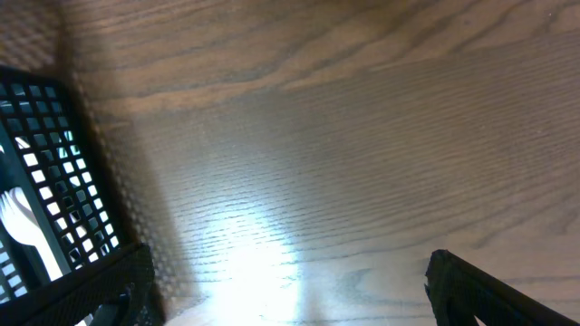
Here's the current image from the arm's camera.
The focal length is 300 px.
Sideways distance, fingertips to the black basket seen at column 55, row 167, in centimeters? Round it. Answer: left by 17 cm
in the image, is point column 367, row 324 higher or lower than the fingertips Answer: lower
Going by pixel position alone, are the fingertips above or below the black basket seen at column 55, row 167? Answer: below
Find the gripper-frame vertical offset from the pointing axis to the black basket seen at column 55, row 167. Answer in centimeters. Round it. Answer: down by 2 cm
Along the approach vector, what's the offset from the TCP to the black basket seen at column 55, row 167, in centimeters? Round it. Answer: 12 cm
